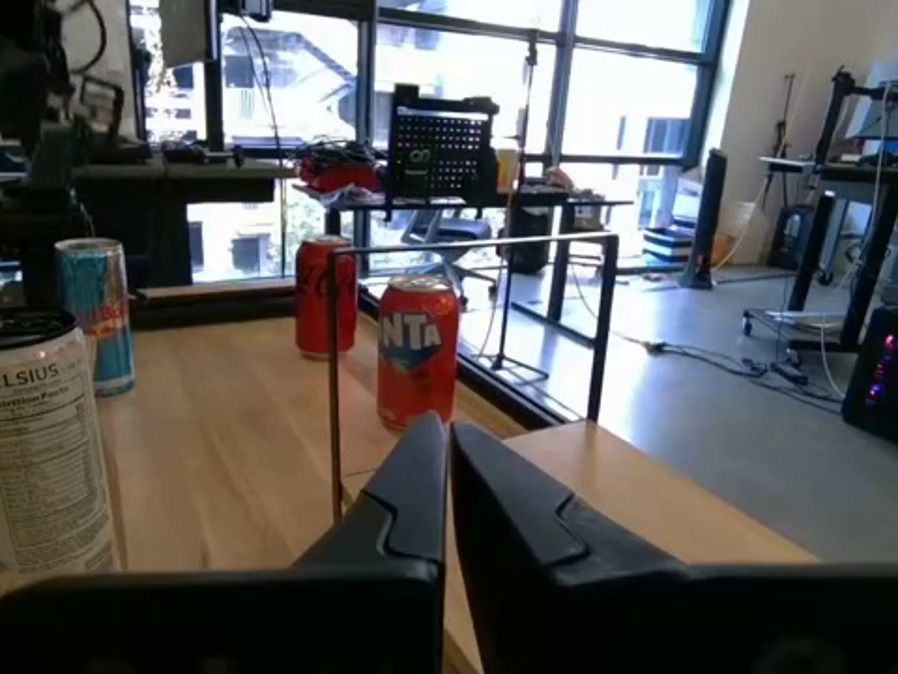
(1) Distance between end-effector fingertips and the orange can?
(A) 25.4 cm
(B) 54.1 cm
(C) 37.1 cm
Solution: (C)
